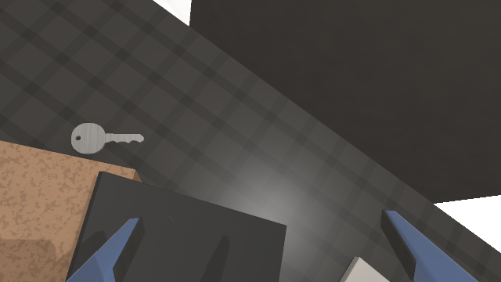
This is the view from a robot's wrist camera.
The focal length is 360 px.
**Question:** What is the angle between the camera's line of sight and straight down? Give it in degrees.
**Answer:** 19°

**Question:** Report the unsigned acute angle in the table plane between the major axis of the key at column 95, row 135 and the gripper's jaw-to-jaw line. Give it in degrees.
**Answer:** 10°

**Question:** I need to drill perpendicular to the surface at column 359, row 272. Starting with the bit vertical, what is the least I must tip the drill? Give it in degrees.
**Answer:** 0°

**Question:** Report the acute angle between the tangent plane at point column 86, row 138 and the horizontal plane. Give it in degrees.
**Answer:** 0°

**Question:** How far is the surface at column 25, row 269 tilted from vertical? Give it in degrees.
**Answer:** 90°

